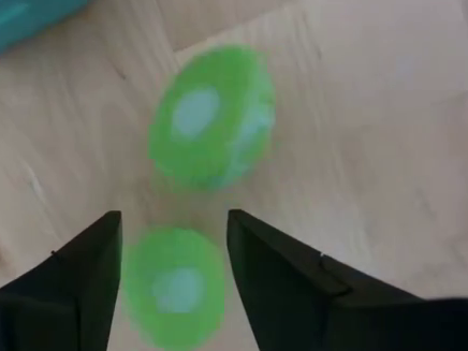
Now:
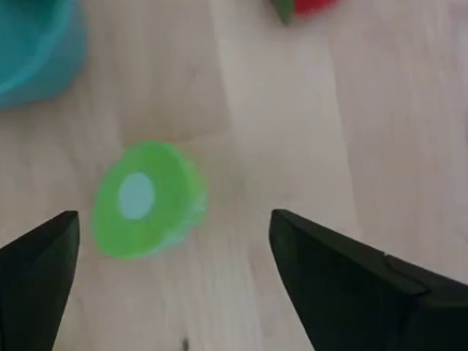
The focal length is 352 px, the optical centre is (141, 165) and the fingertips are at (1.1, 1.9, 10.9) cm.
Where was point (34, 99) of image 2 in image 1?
[67, 11]
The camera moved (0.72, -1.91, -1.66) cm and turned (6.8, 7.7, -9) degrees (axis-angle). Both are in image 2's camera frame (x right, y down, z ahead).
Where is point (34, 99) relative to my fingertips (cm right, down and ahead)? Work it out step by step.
In image 1: (67, 11)
Lens distortion: small
Corrected for the turn = (67, 11) rotated by (-6.8, -7.7, 9) degrees = (43, 41)
Disparity in y = 41 - 99 = -58 px
Pixels from centre = 41 - 165 = -124 px
Depth = (focal length * move down - pixels from centre * move ahead) / disparity = (352 * (-1.91) - (-124) * (-1.66)) / (-58) = (-672.32 - 205.84) / (-58) = -878.16 / (-58) = 15.1 cm
Right of the camera = (x - centre x) * depth / focal length = (34 - 141) * 15.1 / 352 = -4.6 cm
Down from the camera = (y - centre y) * depth / focal length = (99 - 165) * 15.1 / 352 = -2.8 cm
Offset = (right, down, depth) - fingertips = (-4.6, -2.8, 15.1) - (1.1, 1.9, 10.9) = (-5.7, -4.7, 4.2) cm
If I closed now, would that point be between the fingertips? no
